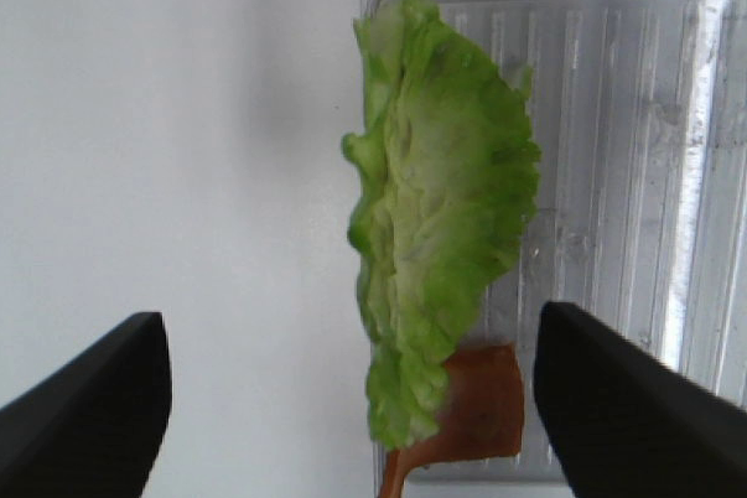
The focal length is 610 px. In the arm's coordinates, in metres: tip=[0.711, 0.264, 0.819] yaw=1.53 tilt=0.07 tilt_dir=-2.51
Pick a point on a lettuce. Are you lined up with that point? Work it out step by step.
Lettuce: at (445, 155)
Where the gripper would land: (355, 203)
Offset right in the image ≈ 0.027 m
Offset up in the image ≈ 0.020 m
Image right, in the arm's axes = (cos(yaw), sin(yaw)) = (cos(1.53), sin(1.53)) = (0.041, 0.999)
Image up, in the arm's axes = (-sin(yaw), cos(yaw)) = (-0.999, 0.041)
Move = offset right × image right + offset up × image up = 0.027 × (0.041, 0.999) + 0.020 × (-0.999, 0.041) = (-0.019, 0.028) m
Goal = tip + move = (0.711, 0.264) + (-0.019, 0.028) = (0.692, 0.292) m
Length of the move = √((-0.019)² + 0.028²) = 0.034 m
Lined up (within 0.02 m)? 0.034 ≥ 0.02, so no
